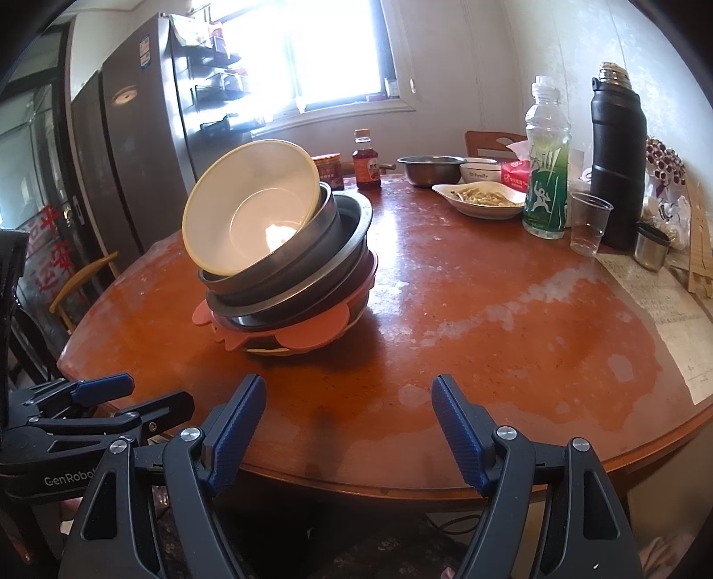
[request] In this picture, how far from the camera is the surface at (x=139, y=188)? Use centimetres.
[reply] around 89.2 centimetres
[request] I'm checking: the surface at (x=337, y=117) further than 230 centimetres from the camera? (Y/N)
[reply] N
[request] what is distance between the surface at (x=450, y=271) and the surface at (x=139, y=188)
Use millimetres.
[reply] around 1336 millimetres
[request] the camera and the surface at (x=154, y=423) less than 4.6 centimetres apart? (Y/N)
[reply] N
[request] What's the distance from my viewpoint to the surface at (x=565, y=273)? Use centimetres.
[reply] around 23.8 centimetres
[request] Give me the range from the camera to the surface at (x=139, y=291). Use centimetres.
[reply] around 35.9 centimetres
